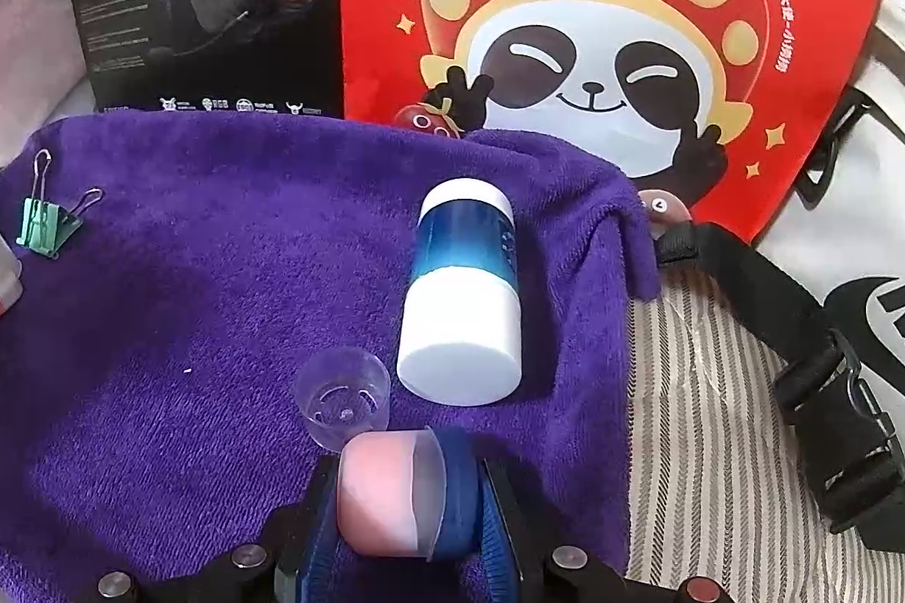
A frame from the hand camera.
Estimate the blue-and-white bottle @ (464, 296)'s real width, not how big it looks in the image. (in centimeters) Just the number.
3.3
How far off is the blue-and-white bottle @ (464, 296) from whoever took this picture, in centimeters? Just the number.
12.1
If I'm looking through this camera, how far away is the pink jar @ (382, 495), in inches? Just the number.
4.1
